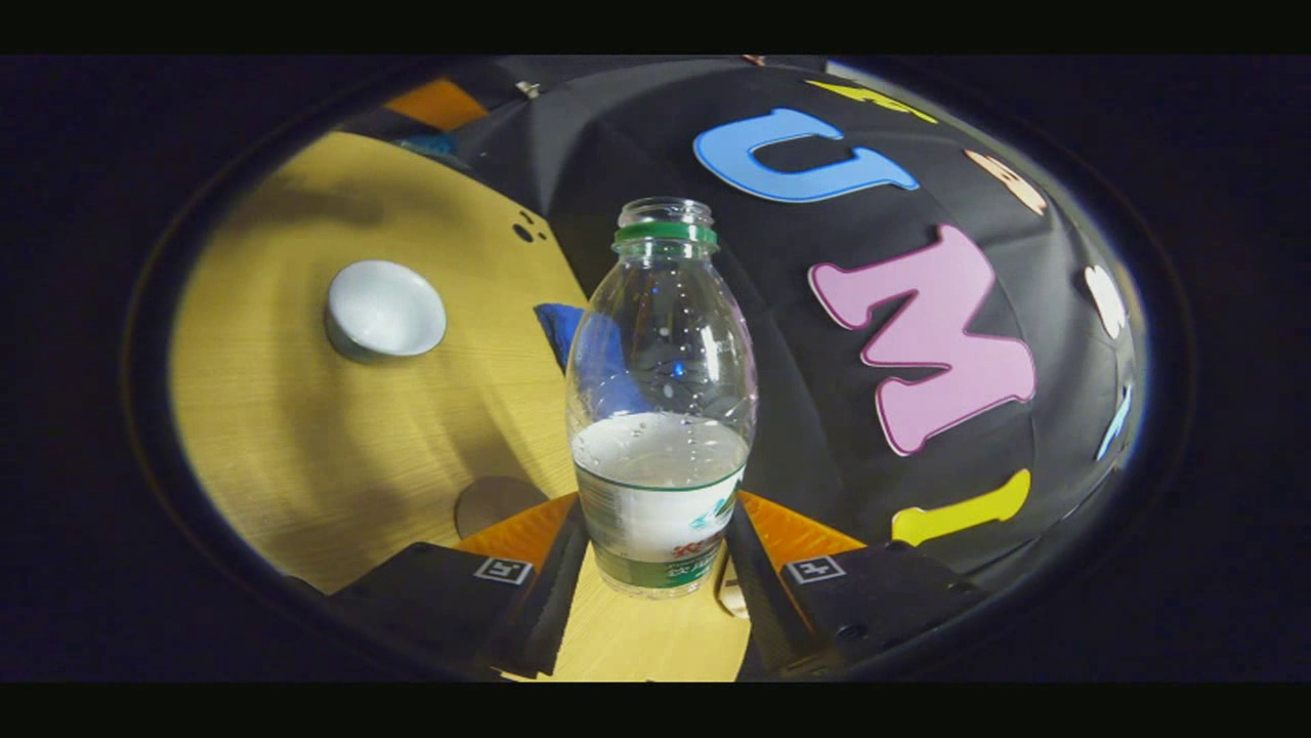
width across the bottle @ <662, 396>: 0.061 m
